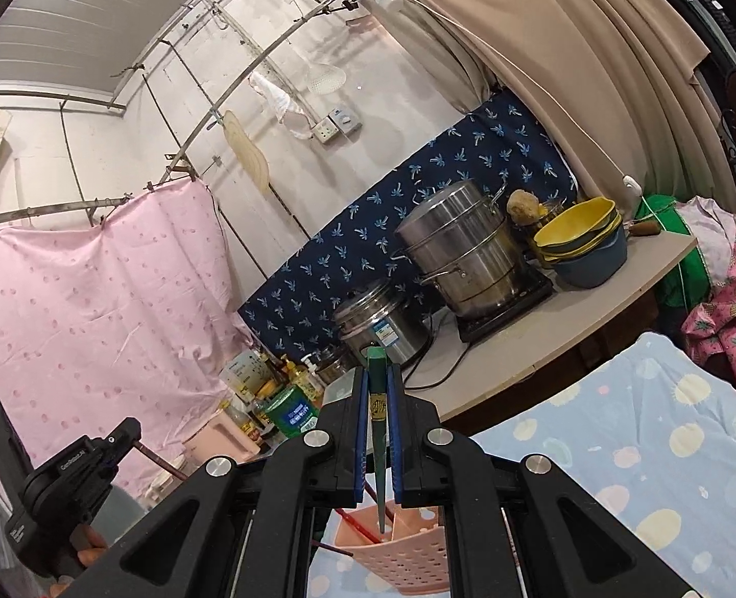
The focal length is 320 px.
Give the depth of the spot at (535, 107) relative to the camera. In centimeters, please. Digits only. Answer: 76.9
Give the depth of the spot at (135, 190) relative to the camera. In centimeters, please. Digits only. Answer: 138.3
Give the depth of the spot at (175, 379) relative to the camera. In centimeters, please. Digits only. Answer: 90.7
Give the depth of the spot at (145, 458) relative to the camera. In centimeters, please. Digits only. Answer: 64.5
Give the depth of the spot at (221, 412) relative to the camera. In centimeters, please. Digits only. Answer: 71.1
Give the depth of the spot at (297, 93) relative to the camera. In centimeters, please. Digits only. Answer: 112.8
